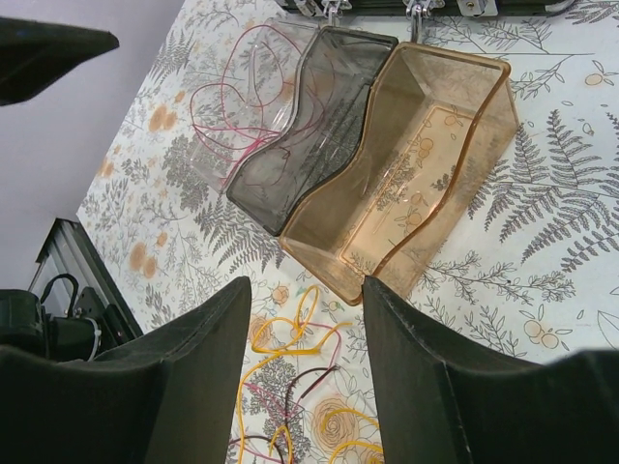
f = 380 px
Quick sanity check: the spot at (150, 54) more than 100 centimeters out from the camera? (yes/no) No
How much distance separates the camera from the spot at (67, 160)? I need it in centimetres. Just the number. 68
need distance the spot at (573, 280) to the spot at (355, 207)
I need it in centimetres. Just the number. 15
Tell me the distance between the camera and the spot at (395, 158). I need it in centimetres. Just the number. 30
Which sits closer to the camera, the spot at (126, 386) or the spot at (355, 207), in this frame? spot at (126, 386)
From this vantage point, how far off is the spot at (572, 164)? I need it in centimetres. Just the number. 23
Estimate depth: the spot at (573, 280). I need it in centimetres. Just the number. 21
